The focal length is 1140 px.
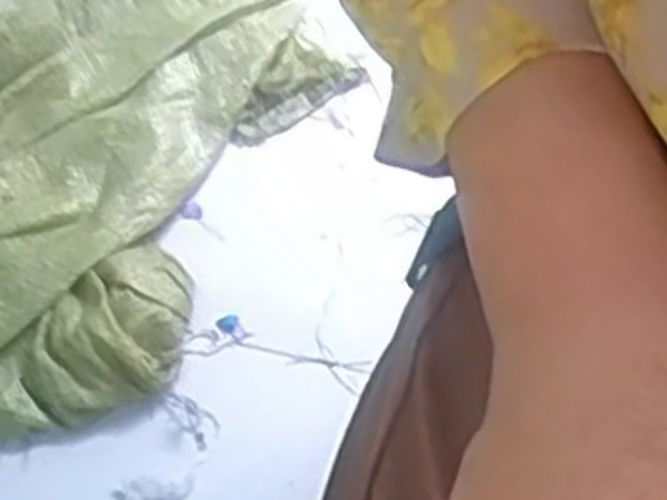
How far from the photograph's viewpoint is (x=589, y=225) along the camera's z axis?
9.60 inches

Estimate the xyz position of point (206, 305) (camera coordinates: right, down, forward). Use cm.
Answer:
(-10.1, 4.4, 90.1)

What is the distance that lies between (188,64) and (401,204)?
0.22 meters

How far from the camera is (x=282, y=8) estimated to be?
1042mm

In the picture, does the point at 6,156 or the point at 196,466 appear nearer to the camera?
the point at 196,466

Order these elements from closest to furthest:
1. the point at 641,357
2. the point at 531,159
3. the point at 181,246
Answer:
the point at 641,357 < the point at 531,159 < the point at 181,246

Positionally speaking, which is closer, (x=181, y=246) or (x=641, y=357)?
(x=641, y=357)

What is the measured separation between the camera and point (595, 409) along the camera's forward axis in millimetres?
218

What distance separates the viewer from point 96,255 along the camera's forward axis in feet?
2.91

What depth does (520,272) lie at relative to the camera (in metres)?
0.25

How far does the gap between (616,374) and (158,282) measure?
2.263 ft

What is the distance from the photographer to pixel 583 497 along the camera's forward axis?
0.21 m

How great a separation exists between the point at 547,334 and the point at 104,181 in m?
0.74

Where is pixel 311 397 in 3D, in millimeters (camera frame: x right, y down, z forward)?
(-17, 114, 872)

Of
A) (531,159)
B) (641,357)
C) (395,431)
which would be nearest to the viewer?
(641,357)

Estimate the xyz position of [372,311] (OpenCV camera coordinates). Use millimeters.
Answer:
(31, 50, 915)

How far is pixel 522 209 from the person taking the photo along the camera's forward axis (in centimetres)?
25.9

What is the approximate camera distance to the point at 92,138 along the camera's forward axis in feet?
3.16

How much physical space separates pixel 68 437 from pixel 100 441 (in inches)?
1.00

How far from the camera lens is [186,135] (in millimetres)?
965

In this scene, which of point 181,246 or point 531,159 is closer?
point 531,159

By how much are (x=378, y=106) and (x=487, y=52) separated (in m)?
0.75
